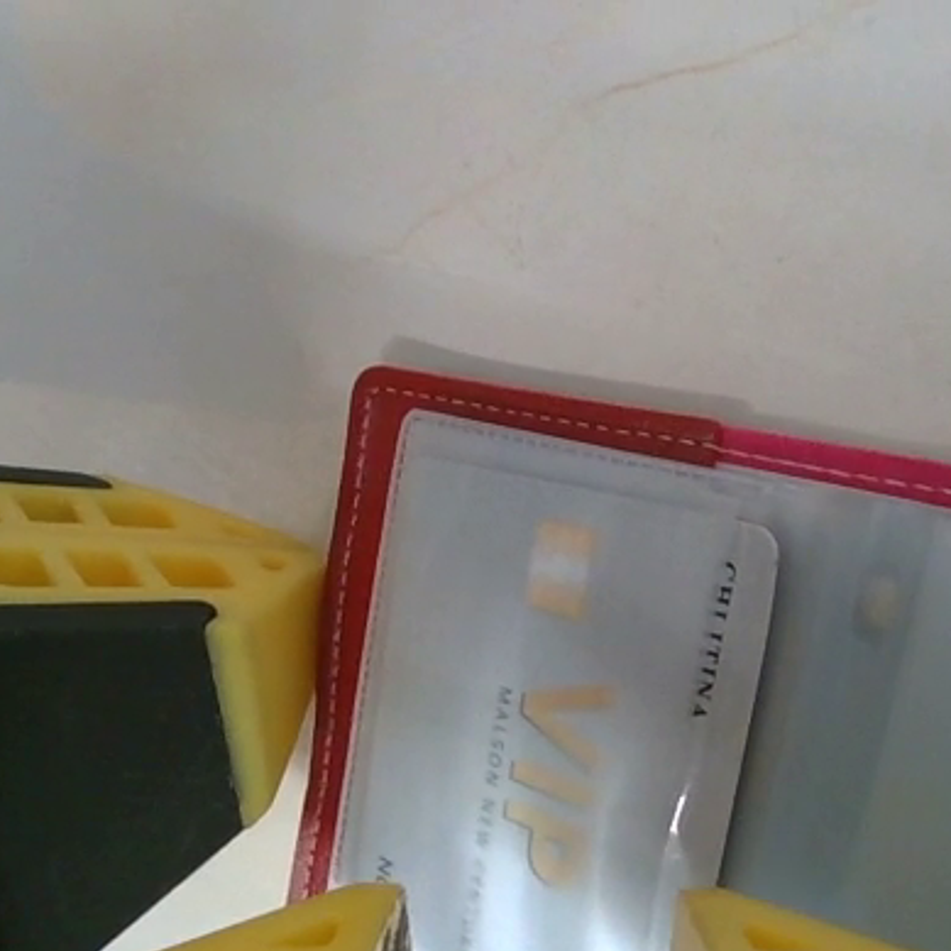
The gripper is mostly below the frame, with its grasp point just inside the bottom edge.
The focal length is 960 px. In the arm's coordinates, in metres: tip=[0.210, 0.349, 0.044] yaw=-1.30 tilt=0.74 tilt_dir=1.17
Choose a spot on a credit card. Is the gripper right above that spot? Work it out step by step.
Credit card: pixel (563, 666)
Going straight down, the gripper lands at: (672, 860)
Error right in the picture ≈ -0.015 m
Error up in the picture ≈ 0.023 m
Picture right, in the arm's axes = (cos(yaw), sin(yaw)) = (cos(-1.30), sin(-1.30)) = (0.267, -0.964)
Picture up, in the arm's axes = (-sin(yaw), cos(yaw)) = (0.964, 0.267)
Move = error right × picture right + error up × picture up = -0.015 × (0.267, -0.964) + 0.023 × (0.964, 0.267) = (0.018, 0.021) m
Goal = tip + move = (0.210, 0.349) + (0.018, 0.021) = (0.228, 0.370) m
Distance to move = √(0.018² + 0.021²) = 0.028 m
Lined up (within 0.02 m)? 0.028 ≥ 0.02, so no
